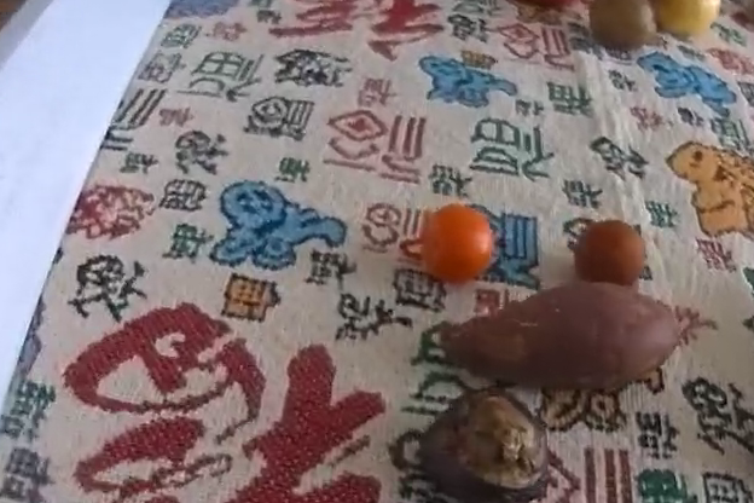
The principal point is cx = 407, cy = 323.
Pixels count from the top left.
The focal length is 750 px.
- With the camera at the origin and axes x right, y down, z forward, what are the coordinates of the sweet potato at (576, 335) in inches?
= (2.4, 0.3, 10.3)
